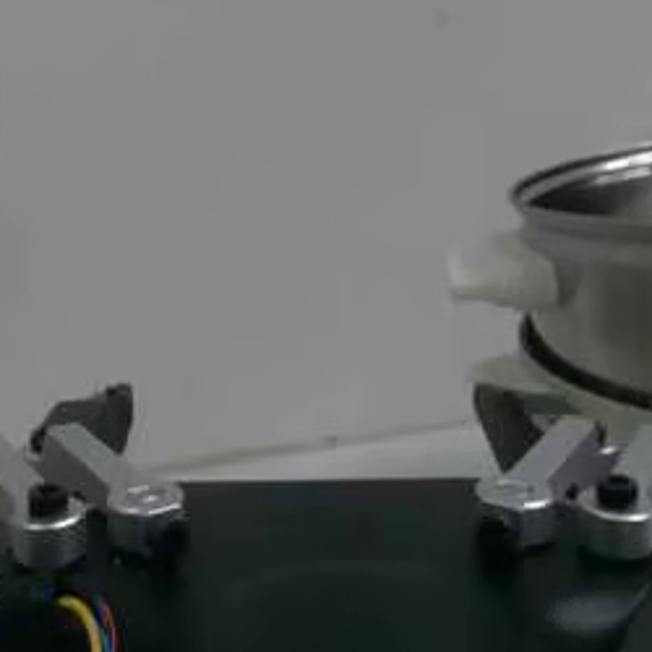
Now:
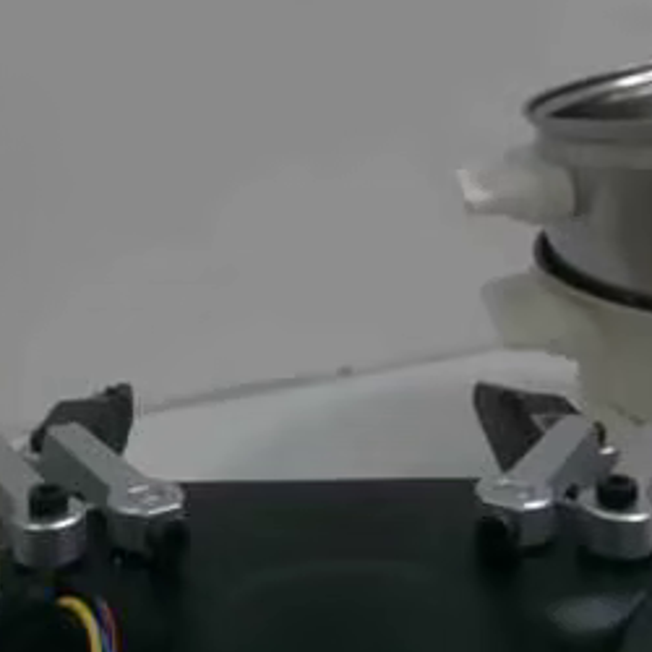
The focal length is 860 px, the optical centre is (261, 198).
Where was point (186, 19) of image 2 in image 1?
[184, 86]
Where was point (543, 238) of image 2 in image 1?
[528, 323]
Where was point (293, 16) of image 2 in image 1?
[289, 86]
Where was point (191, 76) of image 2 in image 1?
[187, 142]
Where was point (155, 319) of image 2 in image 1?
[143, 382]
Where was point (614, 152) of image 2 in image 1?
[598, 247]
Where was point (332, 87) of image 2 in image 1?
[326, 156]
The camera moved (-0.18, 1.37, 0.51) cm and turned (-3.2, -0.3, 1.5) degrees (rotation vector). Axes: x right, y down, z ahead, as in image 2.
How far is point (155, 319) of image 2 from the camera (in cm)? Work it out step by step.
Match in image 1: (143, 382)
Lens distortion: small
Corrected for the turn = (143, 382) rotated by (3.2, 0.3, -1.5) degrees = (153, 335)
Disparity in y = 335 − 319 = 16 px
Pixels from centre = 335 − 198 = 137 px
Depth = (focal length × move down − pixels from centre × move ahead) ÷ disparity = (860 × 1.37 − 137 × 0.51) ÷ 16 = (1178.2 − 69.87) ÷ 16 = 1108.33 ÷ 16 = 69.3 cm
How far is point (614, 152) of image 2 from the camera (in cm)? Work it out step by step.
Match in image 1: (598, 247)
Lens distortion: small
Corrected for the turn = (598, 247) rotated by (3.2, 0.3, -1.5) degrees = (603, 190)
Disparity in y = 190 − 152 = 38 px
Pixels from centre = 190 − 198 = -8 px
Depth = (focal length × move down − pixels from centre × move ahead) ÷ disparity = (860 × 1.37 − (-8) × 0.51) ÷ 38 = (1178.2 − (-4.08)) ÷ 38 = 1182.28 ÷ 38 = 31.1 cm
